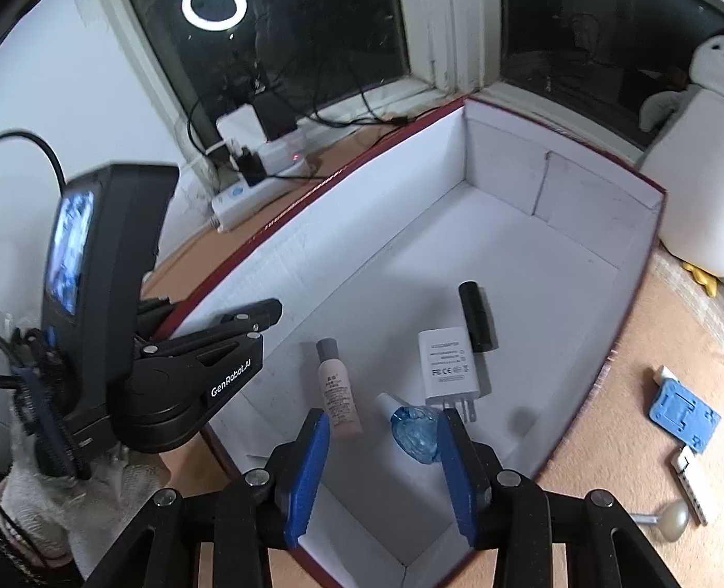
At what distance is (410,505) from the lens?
0.552 ft

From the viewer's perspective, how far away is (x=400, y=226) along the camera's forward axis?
28.6 cm

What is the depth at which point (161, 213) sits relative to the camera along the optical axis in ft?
0.294

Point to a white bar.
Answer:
[693,485]

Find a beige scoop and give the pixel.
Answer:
[669,519]

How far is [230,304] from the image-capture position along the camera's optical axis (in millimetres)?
190

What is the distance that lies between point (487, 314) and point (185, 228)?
0.352 m

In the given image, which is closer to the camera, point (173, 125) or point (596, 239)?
point (596, 239)

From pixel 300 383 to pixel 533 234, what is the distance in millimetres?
241

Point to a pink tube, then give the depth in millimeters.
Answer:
[337,389], 205 millimeters

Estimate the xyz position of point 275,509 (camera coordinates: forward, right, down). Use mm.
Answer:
(63, -22, 51)

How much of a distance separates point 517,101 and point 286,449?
553 millimetres

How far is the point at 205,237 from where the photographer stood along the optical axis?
357 mm

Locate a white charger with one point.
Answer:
(447, 366)

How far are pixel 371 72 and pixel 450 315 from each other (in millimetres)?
426

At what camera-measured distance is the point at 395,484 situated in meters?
0.178

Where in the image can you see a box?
[656, 197]

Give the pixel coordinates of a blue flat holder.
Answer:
[685,408]

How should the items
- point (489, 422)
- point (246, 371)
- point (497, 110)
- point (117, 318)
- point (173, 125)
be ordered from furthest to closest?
point (173, 125)
point (497, 110)
point (489, 422)
point (246, 371)
point (117, 318)

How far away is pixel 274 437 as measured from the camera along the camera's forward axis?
209mm

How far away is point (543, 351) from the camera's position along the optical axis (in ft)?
0.675

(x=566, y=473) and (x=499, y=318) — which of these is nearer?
(x=566, y=473)

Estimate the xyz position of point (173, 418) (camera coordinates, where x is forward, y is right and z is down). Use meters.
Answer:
(0.094, -0.068, 0.042)
